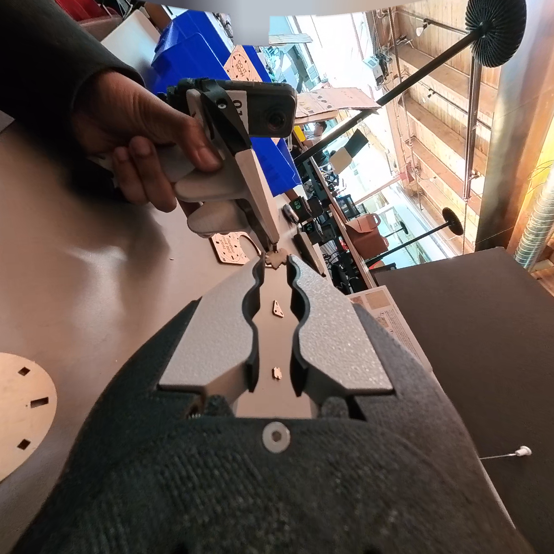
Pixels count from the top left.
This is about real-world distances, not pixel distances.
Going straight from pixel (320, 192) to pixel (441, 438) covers 2844 millimeters.
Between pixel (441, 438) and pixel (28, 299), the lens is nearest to pixel (441, 438).
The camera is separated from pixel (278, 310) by 360 millimeters.
